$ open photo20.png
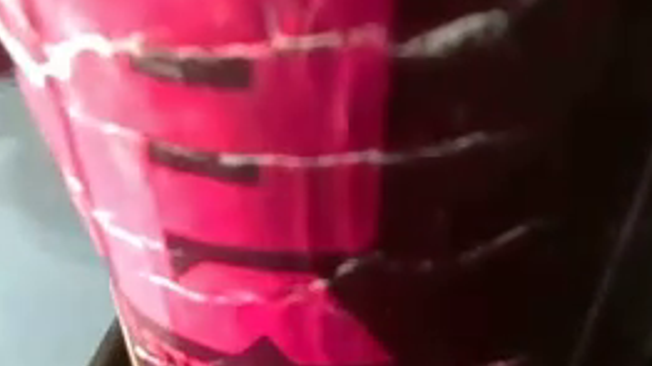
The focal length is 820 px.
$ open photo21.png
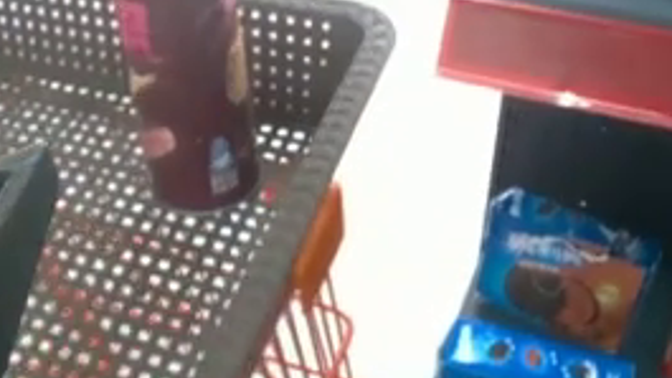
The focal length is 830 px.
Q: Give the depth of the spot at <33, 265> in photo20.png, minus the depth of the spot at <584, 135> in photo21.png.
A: -52.9 cm
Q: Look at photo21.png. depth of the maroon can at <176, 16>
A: Roughly 36.2 cm
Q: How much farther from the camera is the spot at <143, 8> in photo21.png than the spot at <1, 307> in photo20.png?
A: 12.6 cm
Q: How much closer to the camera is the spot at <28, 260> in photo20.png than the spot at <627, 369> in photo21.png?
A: 36.0 cm
